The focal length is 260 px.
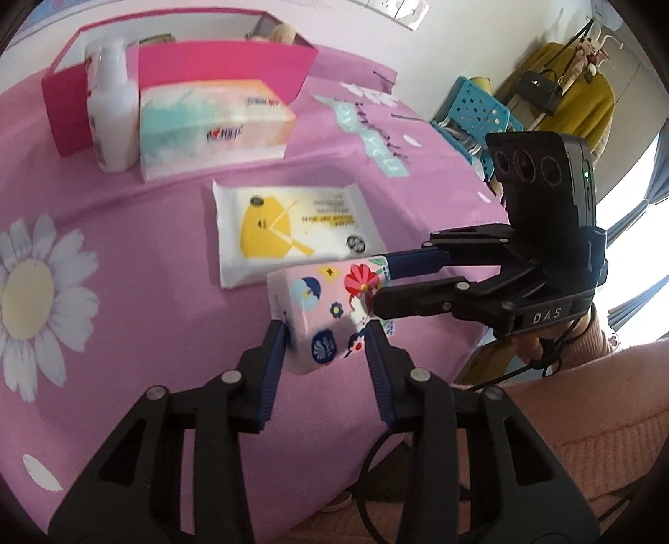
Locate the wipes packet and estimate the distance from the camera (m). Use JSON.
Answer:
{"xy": [293, 228], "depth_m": 0.180}

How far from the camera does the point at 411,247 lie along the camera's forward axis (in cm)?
23.5

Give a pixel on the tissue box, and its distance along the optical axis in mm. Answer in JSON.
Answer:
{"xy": [213, 126], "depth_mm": 151}

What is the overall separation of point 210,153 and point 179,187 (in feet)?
0.12

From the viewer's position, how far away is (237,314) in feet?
0.48

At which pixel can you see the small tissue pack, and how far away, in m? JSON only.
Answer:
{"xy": [330, 320], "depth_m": 0.122}

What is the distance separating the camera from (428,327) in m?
0.19

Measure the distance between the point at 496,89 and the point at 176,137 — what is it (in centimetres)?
123.3

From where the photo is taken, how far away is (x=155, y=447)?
0.04 m

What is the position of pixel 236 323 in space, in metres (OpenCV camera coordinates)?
(-0.052, 0.036, 0.143)

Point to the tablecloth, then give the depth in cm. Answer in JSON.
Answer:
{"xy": [138, 301], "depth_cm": 12.3}

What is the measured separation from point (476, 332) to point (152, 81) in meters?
0.38

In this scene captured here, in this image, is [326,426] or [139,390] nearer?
[139,390]

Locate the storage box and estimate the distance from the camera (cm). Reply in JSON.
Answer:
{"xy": [226, 71], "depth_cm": 18.2}

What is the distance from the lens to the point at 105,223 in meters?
0.13

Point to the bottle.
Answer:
(111, 121)

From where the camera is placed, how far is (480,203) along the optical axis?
36.6 cm

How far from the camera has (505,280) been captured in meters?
0.11

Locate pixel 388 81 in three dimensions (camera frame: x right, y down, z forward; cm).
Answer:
(15.7, -44.6, 50.4)

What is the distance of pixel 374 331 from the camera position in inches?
4.30

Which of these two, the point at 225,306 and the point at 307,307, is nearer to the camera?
the point at 307,307

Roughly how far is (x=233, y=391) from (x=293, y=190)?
0.16 metres

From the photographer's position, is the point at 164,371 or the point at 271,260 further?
the point at 271,260
